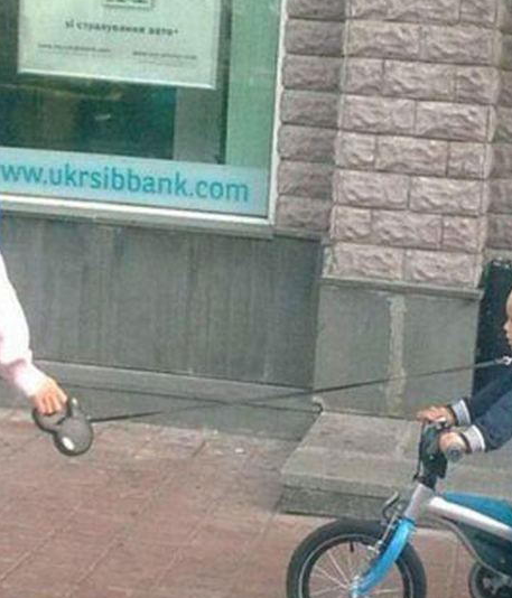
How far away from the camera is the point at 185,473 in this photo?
6.64m

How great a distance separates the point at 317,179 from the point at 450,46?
32.4 inches

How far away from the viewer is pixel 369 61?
23.7 ft

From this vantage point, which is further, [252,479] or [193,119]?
[193,119]

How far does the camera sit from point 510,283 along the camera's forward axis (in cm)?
668

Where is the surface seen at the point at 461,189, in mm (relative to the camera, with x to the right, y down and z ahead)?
(809, -431, 7272)

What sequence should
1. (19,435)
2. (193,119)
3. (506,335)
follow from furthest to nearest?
1. (193,119)
2. (19,435)
3. (506,335)

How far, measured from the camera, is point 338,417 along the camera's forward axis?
728 centimetres

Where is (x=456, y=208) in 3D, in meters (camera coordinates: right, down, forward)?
(0.79, -0.36, 7.28)

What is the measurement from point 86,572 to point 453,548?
1.18m

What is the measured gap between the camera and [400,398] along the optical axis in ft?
23.8

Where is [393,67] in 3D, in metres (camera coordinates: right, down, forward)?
(0.54, -0.91, 7.24)

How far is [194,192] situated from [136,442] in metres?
1.38

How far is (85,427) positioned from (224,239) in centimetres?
372

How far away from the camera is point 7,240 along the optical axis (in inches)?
309

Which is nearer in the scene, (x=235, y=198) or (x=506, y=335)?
(x=506, y=335)

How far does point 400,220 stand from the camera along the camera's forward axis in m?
7.32

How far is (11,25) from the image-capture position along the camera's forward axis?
7968mm

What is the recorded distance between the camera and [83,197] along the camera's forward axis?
7.94 metres

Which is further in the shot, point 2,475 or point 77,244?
point 77,244

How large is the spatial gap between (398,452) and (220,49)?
7.02 ft

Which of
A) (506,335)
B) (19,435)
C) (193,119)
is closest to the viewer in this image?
(506,335)

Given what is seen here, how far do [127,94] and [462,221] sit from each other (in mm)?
1622
